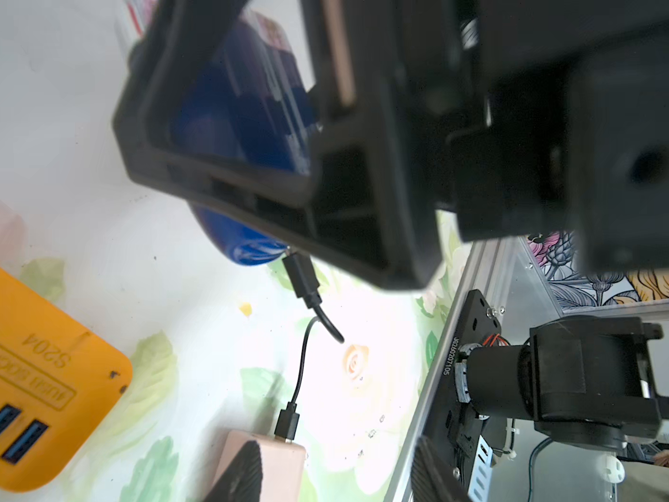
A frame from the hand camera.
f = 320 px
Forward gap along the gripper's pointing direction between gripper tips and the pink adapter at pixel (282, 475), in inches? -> Looks like 1.6 in.
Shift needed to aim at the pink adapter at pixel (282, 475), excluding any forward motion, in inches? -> Roughly 1.2 in to the left and 2.8 in down.
